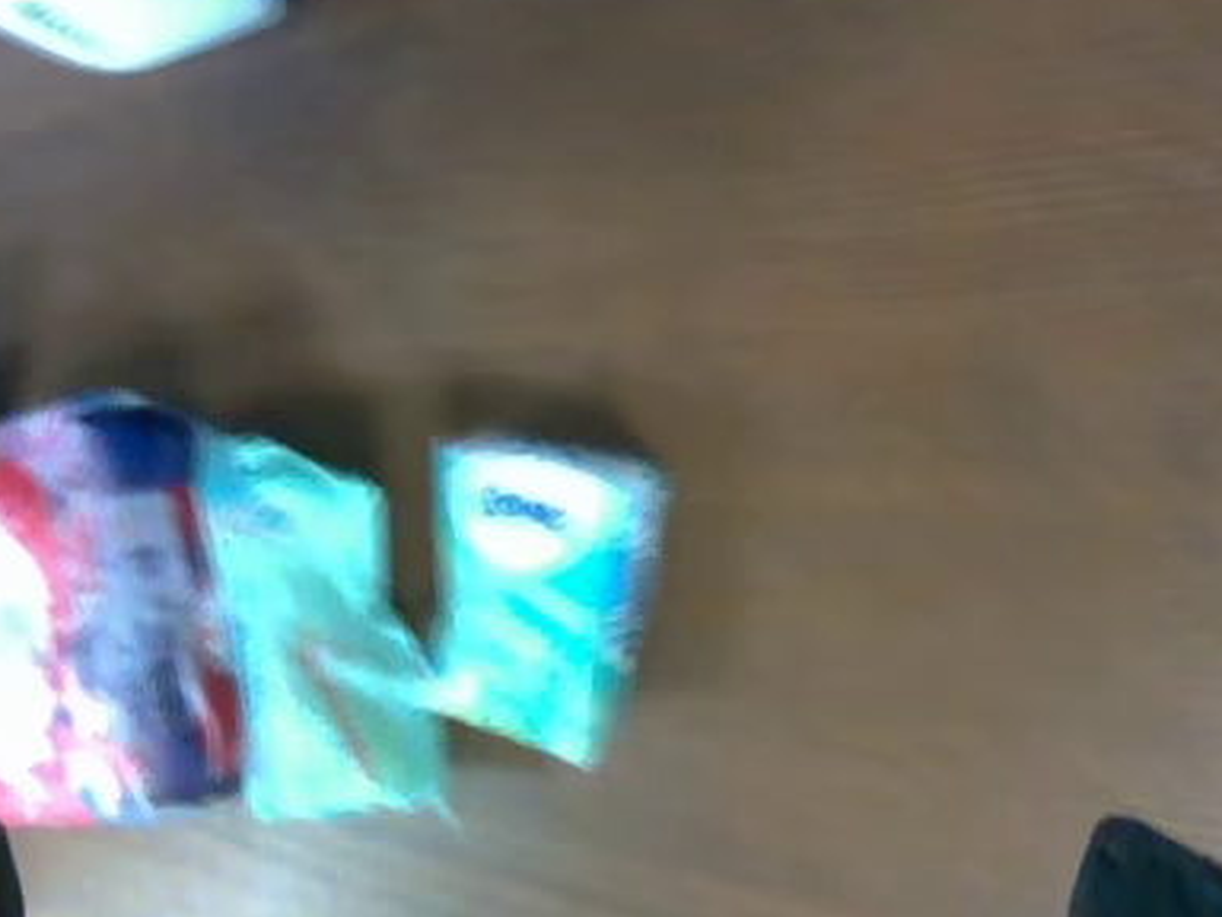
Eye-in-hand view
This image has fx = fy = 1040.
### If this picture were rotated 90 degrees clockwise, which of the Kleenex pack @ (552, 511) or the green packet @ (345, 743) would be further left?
the green packet

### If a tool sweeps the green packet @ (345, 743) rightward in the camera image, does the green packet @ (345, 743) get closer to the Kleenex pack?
yes

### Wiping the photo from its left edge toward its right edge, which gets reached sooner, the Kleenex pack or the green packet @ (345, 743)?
the green packet

